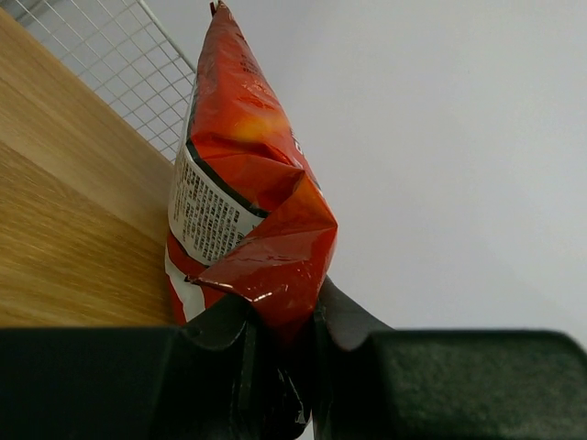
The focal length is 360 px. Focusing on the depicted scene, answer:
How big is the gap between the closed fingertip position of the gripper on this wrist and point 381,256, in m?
0.32

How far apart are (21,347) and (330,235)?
0.09m

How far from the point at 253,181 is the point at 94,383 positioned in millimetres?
105

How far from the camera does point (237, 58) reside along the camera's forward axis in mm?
173

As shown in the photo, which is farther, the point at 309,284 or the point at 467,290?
the point at 467,290

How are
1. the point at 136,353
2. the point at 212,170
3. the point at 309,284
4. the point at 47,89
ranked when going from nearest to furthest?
the point at 136,353 → the point at 309,284 → the point at 212,170 → the point at 47,89

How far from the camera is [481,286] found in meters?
0.44

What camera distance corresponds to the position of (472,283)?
1.457 ft

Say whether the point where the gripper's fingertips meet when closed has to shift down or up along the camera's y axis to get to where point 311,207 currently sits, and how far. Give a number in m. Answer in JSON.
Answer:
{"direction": "up", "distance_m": 0.024}

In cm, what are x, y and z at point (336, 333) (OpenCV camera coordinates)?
(0.9, 2.3, 7.5)

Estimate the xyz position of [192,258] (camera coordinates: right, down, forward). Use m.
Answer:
(-0.047, 0.016, 0.163)

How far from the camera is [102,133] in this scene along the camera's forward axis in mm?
238

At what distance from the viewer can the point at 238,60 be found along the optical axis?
0.17m

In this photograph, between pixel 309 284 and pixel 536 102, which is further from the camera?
pixel 536 102

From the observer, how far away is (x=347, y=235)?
45.5 centimetres

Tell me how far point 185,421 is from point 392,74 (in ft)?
1.43

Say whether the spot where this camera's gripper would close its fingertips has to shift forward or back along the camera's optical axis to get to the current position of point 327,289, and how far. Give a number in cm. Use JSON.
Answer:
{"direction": "back", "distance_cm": 4.1}

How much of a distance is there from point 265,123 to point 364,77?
0.32 metres

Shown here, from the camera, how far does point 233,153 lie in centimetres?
13.9

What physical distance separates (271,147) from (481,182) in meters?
0.36

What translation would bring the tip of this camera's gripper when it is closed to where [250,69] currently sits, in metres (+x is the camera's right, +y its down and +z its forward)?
(-0.019, -0.093, 0.021)

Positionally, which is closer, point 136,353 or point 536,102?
point 136,353

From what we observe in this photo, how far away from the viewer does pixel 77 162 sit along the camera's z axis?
0.20m

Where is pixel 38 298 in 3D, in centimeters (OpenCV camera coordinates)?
(-10.8, 3.2, 14.9)

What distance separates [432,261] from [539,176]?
15.6cm

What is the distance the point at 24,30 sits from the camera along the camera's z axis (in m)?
0.21

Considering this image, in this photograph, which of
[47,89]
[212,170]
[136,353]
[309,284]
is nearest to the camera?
[136,353]
